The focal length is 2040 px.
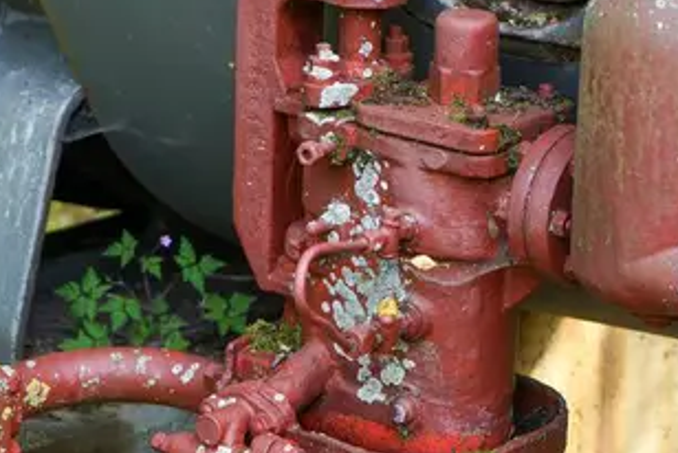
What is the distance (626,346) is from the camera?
12.9 feet

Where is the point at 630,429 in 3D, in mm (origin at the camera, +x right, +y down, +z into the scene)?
(580, 405, 4051)

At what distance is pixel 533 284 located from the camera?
2.62 meters

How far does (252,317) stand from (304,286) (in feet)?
2.78

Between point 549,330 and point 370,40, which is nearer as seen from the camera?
point 370,40

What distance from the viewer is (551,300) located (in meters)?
3.01

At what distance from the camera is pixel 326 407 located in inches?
107

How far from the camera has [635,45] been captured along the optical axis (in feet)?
7.37

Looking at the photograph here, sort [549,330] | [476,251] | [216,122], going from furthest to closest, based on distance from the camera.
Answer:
1. [549,330]
2. [216,122]
3. [476,251]

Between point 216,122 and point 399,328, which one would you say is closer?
point 399,328

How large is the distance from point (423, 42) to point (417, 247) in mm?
349

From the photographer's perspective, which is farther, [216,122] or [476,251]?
[216,122]

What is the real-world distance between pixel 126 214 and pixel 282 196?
125 centimetres

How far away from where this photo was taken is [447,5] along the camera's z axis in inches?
107

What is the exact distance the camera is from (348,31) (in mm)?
2654

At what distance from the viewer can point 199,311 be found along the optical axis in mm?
3541

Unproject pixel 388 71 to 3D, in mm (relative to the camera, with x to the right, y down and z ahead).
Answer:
(65, -204, 2668)

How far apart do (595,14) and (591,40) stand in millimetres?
30

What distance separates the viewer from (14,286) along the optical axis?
3256 millimetres

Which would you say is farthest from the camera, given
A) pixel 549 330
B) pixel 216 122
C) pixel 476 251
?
pixel 549 330

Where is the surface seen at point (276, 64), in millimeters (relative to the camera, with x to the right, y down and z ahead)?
(-84, -217, 2729)

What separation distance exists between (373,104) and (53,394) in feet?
2.02

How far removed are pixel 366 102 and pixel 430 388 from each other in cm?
38
